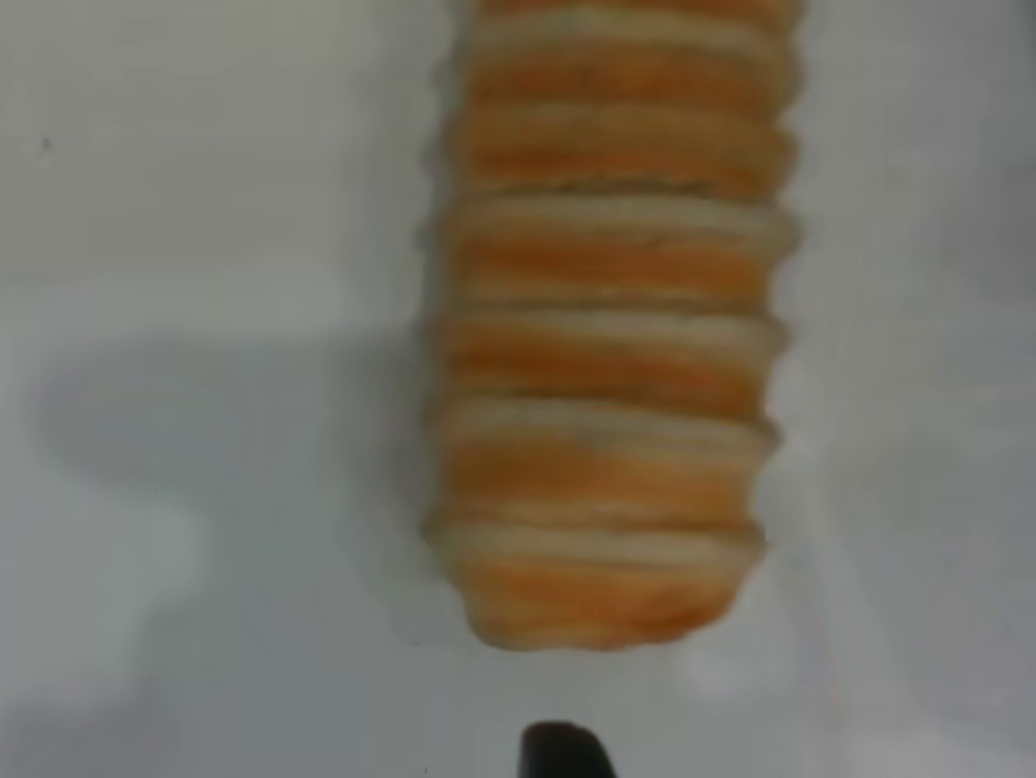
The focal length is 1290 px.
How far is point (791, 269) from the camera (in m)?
0.267
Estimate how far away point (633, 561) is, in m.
0.225
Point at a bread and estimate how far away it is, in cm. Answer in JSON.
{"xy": [616, 231], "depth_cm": 22.6}
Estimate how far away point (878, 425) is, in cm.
26.8
